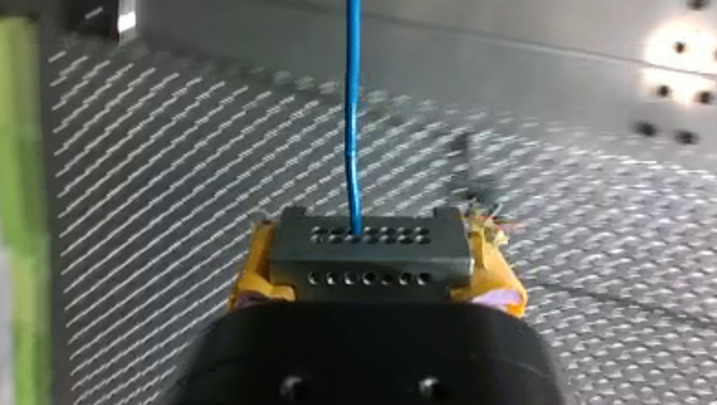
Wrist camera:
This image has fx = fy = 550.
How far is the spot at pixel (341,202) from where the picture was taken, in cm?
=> 47.7 centimeters
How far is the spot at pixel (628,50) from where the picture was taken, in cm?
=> 39.7 centimeters
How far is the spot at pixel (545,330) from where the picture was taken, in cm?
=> 48.9 centimeters
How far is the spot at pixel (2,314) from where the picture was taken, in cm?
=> 58.5 centimeters
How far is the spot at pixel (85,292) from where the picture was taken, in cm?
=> 55.7 centimeters
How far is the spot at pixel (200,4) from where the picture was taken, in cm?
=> 43.6 centimeters
